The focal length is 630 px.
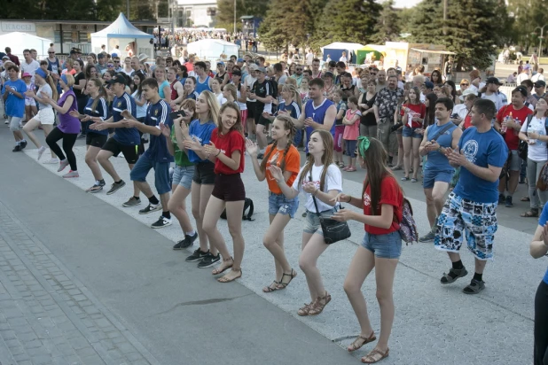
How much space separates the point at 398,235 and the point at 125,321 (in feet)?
8.82

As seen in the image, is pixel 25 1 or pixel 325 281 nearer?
pixel 325 281

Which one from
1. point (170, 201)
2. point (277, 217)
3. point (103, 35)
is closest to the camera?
point (277, 217)

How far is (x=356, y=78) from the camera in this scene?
17.4 meters

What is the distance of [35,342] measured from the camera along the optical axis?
5.41m

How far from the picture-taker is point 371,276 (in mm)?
6938

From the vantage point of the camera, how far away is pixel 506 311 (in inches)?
238

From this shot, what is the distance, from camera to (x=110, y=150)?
10.0 m

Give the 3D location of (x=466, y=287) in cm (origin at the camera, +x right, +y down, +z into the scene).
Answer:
(199, 109, 646)

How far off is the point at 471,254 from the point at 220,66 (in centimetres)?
1153

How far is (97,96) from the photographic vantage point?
11.1m

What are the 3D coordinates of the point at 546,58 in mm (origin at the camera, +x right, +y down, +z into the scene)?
(29606, -13527, 67875)

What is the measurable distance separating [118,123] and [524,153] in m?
6.39

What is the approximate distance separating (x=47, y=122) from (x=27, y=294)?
7884 millimetres

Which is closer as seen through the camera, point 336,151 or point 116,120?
point 116,120

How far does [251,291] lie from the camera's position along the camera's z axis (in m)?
6.51

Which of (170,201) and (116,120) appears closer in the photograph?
(170,201)

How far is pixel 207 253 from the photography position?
294 inches

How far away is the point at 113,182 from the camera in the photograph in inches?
448

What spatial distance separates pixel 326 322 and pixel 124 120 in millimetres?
4461

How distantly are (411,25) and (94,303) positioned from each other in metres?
46.4

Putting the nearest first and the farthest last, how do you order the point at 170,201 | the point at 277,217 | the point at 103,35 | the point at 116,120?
the point at 277,217 < the point at 170,201 < the point at 116,120 < the point at 103,35

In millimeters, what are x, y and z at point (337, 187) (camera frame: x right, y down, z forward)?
(555, 43, 5473)
